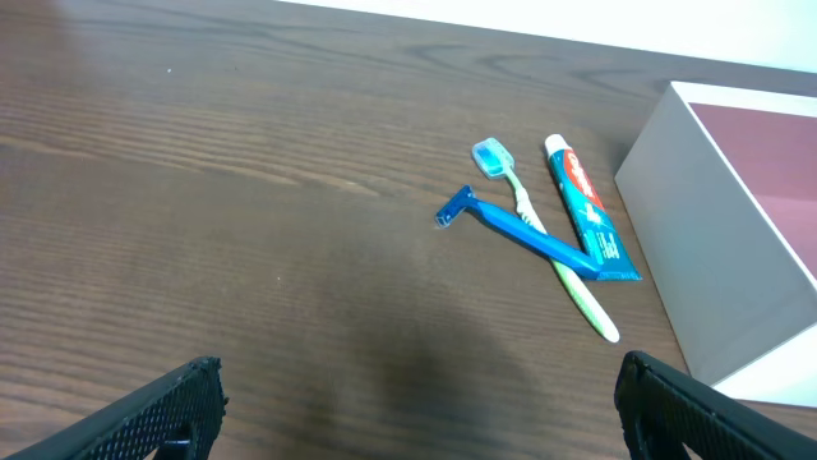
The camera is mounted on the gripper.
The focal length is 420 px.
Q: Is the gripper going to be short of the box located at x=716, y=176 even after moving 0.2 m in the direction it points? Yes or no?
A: No
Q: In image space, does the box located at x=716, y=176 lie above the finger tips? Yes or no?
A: Yes
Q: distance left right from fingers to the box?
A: 0.175 m to the right
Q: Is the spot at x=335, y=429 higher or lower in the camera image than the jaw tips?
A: Lower
